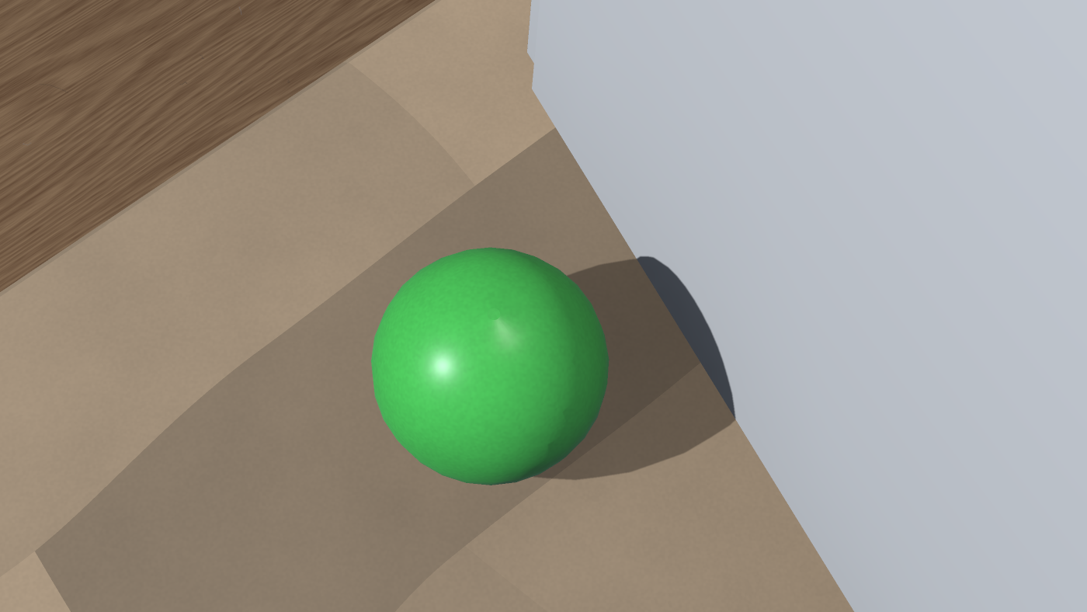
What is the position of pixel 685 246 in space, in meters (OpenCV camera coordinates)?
(0.026, -0.011, 0.296)

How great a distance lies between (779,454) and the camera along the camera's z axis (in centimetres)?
29.6

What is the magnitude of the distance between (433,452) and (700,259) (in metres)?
0.061

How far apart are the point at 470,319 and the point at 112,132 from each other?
0.852 meters

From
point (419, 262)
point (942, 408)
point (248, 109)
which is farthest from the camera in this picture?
point (248, 109)

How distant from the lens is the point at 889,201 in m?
0.218

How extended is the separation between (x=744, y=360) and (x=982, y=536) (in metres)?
0.069

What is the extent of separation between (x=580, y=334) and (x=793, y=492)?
2.15 inches

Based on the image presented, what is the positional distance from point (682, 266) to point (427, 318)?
5.6cm

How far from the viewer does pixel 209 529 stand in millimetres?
294

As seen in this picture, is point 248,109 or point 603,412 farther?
point 248,109

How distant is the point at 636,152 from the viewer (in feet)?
0.981

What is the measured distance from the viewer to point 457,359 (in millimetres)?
268

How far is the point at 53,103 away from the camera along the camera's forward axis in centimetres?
107.3

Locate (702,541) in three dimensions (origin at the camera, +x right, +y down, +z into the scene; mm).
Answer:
(30, 44, 298)

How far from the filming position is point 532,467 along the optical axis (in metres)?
0.279

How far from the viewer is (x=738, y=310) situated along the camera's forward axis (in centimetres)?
28.5

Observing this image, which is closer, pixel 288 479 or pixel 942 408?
pixel 942 408

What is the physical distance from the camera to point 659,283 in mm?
317

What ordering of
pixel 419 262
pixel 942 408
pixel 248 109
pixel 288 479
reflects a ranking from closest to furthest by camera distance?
pixel 942 408, pixel 288 479, pixel 419 262, pixel 248 109

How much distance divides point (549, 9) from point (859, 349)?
10.3 cm

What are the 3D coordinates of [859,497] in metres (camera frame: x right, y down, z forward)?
(0.053, 0.032, 0.270)

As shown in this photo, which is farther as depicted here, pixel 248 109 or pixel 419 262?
pixel 248 109
